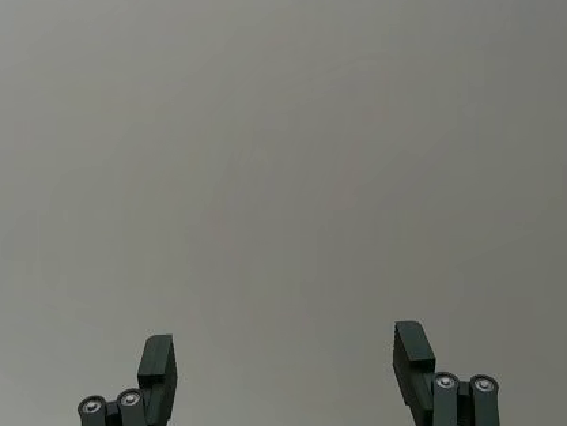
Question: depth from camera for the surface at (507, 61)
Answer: Around 27.6 cm.

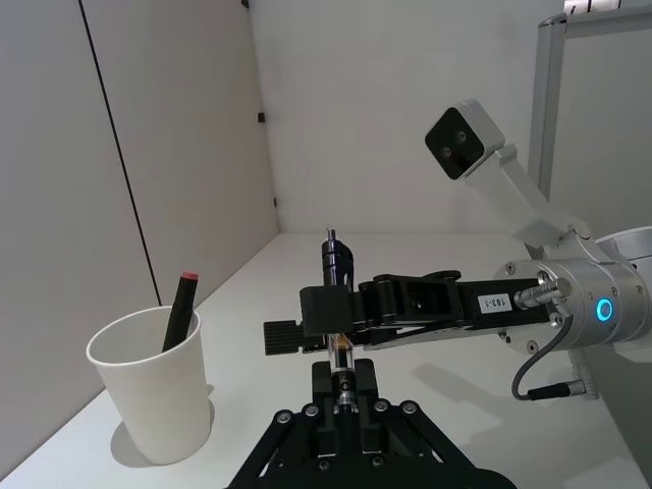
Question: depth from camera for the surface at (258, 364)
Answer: Around 45.2 cm.

